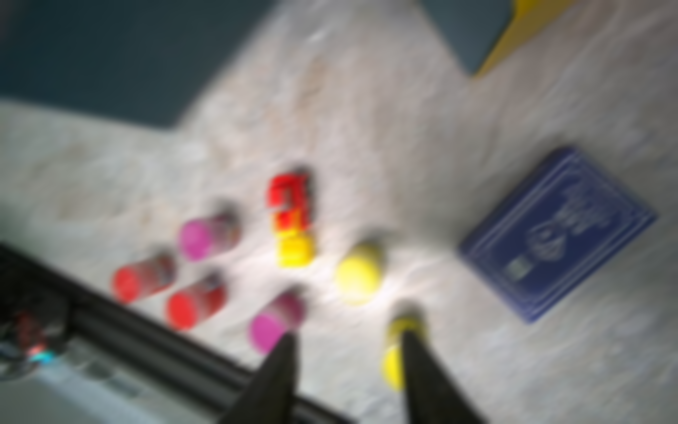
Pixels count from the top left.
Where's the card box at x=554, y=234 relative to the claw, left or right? Right
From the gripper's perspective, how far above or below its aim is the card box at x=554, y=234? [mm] Up 9 mm
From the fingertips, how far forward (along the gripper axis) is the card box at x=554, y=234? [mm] 64 mm
